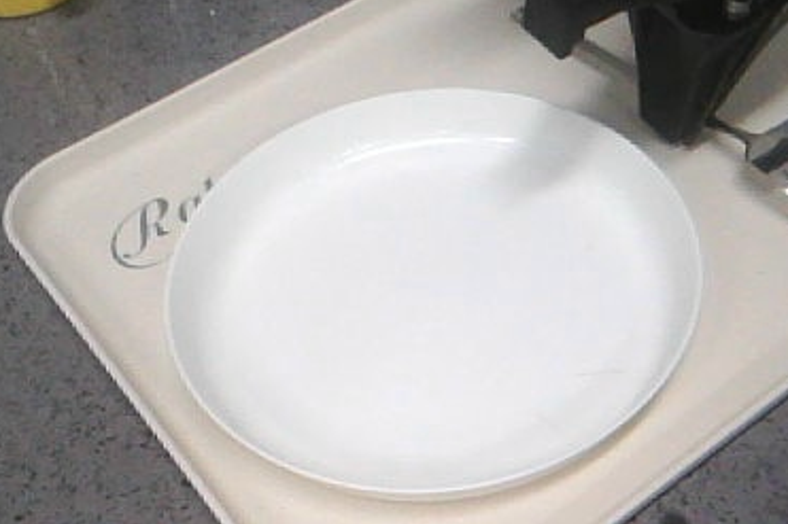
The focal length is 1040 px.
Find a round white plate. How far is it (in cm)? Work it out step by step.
Pixel: (436, 287)
Endpoints: (168, 293), (699, 293)
Apparent span = 699 − 168 = 531 px
True span ≈ 18.3 cm
Distance from the camera = focal length × true span / apparent span = 1040 × 18.3 / 531 = 35.8 cm
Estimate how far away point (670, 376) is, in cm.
33.2
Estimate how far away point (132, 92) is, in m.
0.47
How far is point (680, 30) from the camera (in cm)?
36.2
